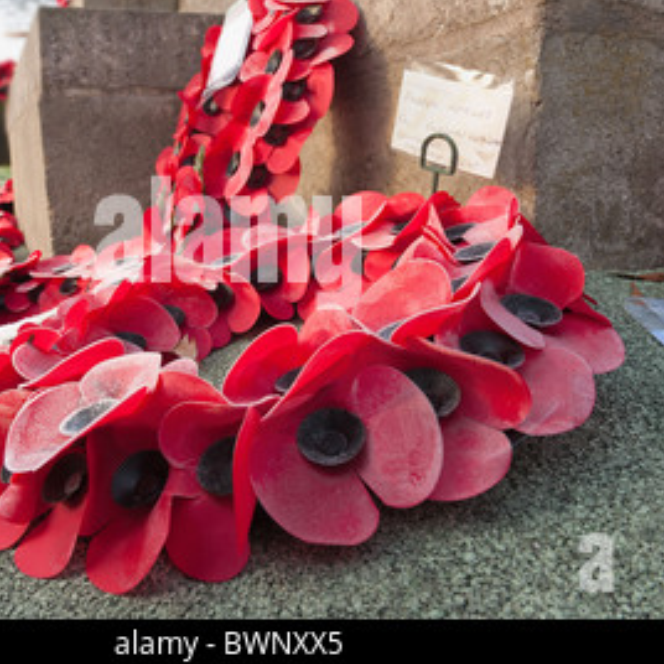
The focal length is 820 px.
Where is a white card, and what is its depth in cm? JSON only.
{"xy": [454, 115], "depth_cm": 86.0}
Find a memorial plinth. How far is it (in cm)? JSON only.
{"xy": [97, 105], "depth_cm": 144.4}
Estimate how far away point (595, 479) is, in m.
0.532
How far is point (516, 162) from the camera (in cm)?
80.7
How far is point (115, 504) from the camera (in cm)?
56.7
